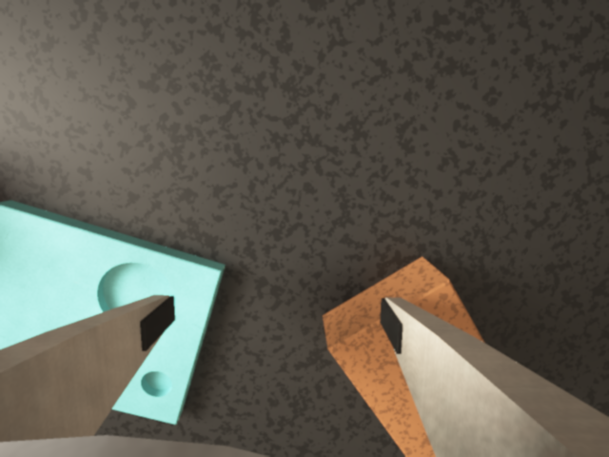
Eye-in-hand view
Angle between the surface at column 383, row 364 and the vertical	90°
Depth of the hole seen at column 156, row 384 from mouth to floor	0.5 cm
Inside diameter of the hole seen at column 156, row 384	1.5 cm
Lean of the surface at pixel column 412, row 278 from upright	0°
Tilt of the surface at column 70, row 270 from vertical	90°
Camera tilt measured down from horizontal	75°
